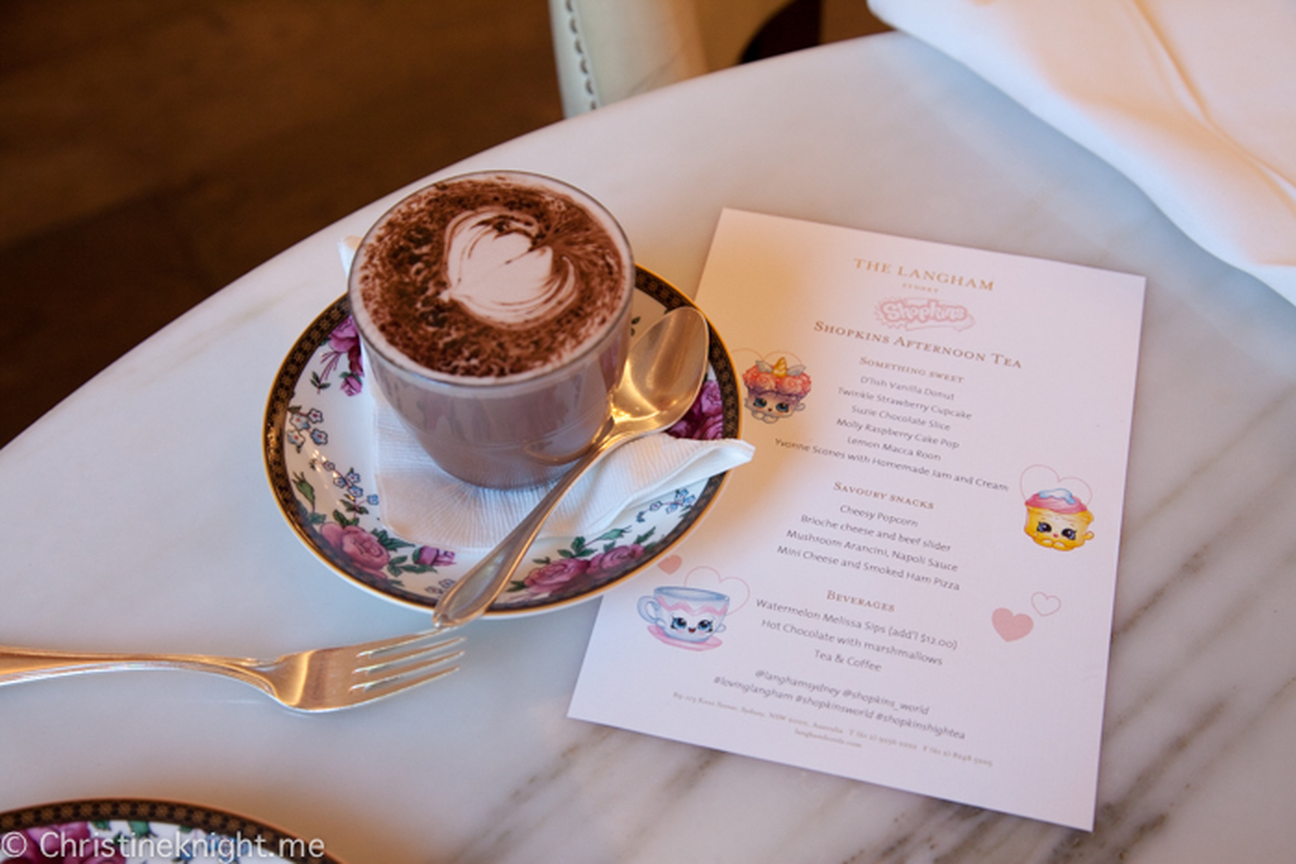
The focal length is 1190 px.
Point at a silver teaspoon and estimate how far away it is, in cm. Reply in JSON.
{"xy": [632, 419], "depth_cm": 38.6}
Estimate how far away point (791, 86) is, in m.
0.471
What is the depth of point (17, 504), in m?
0.372
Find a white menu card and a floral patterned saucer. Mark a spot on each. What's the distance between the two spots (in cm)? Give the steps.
White menu card: pixel (898, 522), depth ≈ 37.5 cm
Floral patterned saucer: pixel (421, 572), depth ≈ 35.9 cm
Offset across the image ≈ 14.8 cm
Depth offset = 37.5 − 35.9 = 1.6 cm
Total distance = √(offset across the image² + depth offset²) = √(14.8² + 1.6²) = 14.9 cm
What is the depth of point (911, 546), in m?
0.370
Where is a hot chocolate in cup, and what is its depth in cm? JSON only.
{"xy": [497, 320], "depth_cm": 33.4}
